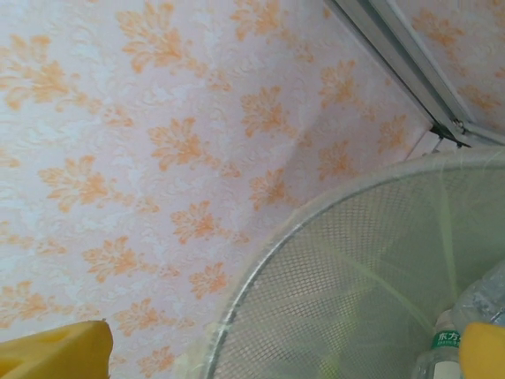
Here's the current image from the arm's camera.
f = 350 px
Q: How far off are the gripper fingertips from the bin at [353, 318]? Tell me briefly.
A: I estimate 17.4 centimetres.
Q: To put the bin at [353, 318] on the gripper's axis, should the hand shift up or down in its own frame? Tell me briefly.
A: It's down.
